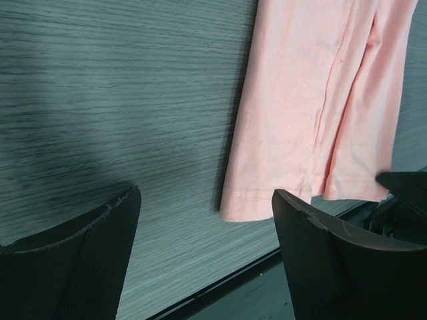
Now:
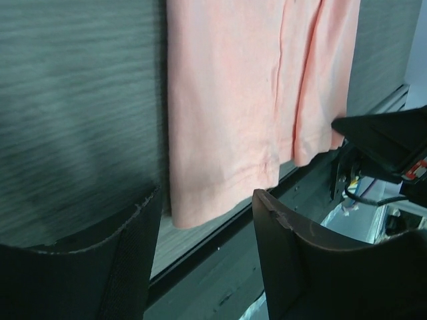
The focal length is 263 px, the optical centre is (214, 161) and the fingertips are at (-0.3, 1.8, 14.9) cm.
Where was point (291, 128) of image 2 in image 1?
[325, 165]
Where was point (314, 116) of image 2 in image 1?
[348, 158]
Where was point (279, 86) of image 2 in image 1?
[321, 126]
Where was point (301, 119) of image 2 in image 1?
[336, 158]
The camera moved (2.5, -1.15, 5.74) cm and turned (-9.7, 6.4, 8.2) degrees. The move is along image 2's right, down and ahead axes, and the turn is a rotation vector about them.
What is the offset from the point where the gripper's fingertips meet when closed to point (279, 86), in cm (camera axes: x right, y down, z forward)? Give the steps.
In image 1: (321, 126)
Lens distortion: too large to triangulate
Estimated depth ≈ 20.6 cm
Right of the camera = (x − centre x) × depth / focal length = (279 − 214) × 20.6 / 263 = 5.1 cm
Down from the camera = (y − centre y) × depth / focal length = (86 − 161) × 20.6 / 263 = -5.9 cm
Offset = (right, down, depth) − fingertips = (5.1, -5.9, 20.6) − (-0.3, 1.8, 14.9) = (5.4, -7.7, 5.7) cm
If I closed now, would that point be between the fingertips? no
